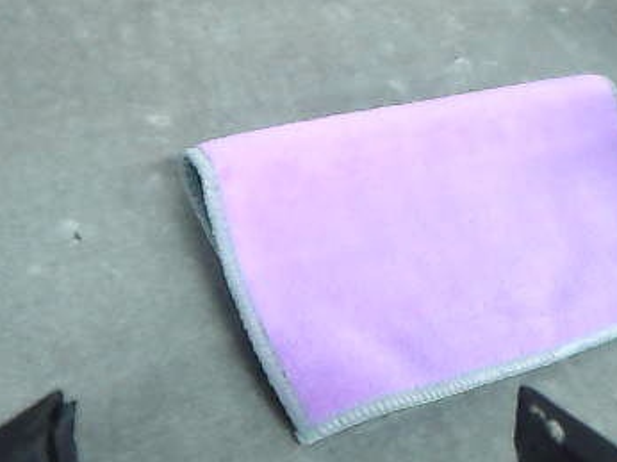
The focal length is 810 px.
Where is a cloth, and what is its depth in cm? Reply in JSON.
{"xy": [421, 250], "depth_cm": 35.3}
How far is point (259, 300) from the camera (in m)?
0.310
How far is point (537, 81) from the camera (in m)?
0.449
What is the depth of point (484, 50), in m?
0.449
